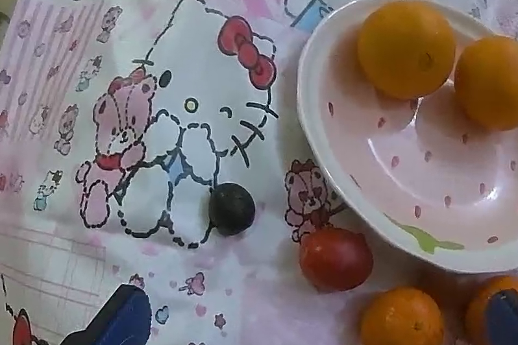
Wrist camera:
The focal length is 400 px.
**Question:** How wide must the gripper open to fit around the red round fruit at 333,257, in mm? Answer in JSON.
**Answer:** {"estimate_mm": 36}

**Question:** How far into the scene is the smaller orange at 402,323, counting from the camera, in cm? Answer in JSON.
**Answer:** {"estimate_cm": 17.6}

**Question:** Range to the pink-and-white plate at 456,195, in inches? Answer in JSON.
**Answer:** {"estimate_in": 9.4}

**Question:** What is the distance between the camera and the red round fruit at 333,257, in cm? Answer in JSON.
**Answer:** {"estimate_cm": 18.6}

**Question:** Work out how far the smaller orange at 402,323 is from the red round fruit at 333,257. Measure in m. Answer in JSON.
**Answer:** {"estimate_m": 0.046}

